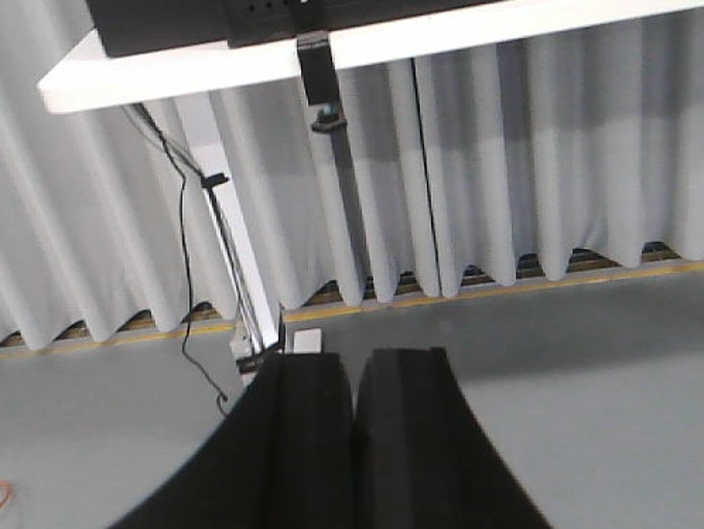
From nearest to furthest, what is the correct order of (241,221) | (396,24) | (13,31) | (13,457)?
(396,24), (241,221), (13,31), (13,457)

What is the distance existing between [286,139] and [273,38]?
828 millimetres

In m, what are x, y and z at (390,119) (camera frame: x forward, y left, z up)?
(1.407, -0.079, 0.296)

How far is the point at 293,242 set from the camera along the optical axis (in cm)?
158.9

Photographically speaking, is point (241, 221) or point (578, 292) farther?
point (578, 292)

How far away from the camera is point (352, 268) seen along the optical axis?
158.9cm

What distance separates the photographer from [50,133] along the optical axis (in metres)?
1.46

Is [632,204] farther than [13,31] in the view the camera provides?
Yes

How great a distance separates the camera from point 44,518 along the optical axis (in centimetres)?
131.0

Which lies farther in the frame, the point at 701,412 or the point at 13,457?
the point at 13,457

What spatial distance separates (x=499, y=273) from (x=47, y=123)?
3.385 ft

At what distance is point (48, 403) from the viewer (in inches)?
61.98

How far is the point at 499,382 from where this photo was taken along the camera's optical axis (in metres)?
1.40

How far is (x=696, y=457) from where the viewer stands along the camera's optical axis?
118.9 centimetres

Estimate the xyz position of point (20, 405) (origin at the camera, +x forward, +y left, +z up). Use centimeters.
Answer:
(158.6, 73.8, -31.2)

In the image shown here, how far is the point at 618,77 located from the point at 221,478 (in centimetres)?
142.4

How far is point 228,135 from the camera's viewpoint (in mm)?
1423

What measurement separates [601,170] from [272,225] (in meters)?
0.72

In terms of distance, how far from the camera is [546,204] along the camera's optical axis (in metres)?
1.50

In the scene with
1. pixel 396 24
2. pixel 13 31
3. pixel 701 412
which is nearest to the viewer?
pixel 396 24

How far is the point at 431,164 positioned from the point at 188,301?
2.243 feet

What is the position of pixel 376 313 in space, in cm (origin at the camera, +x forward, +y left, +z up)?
(165.4, -5.8, -11.5)

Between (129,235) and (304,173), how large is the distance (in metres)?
0.41
